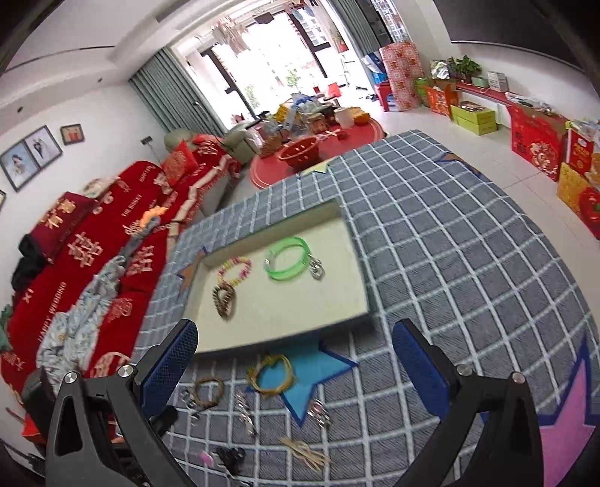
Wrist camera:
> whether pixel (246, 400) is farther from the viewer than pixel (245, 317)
no
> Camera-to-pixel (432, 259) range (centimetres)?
24.1 cm
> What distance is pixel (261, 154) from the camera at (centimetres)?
121.6 cm
